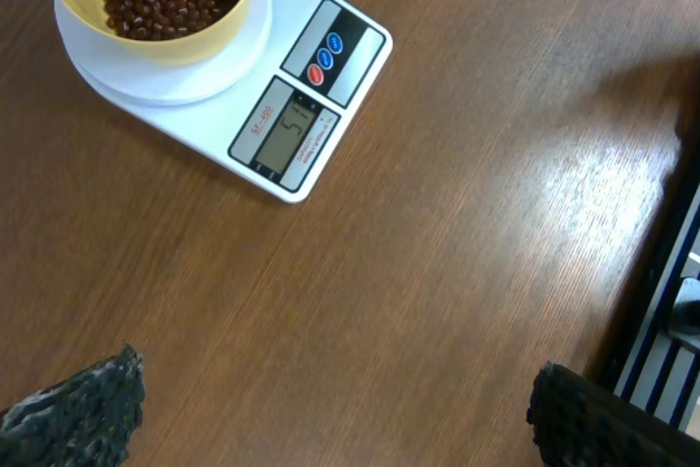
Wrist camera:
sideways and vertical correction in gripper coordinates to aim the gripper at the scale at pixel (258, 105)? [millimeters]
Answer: 60 millimeters left / 23 millimeters up
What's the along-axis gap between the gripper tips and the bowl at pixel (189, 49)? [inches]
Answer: 8.0 inches
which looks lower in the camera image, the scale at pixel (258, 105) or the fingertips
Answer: the fingertips
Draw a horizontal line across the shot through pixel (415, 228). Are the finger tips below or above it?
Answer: below
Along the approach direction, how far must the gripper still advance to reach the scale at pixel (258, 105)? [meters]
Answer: 0.235 meters
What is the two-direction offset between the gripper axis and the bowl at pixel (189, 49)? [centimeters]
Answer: 9.2 centimeters left / 6.1 centimeters up
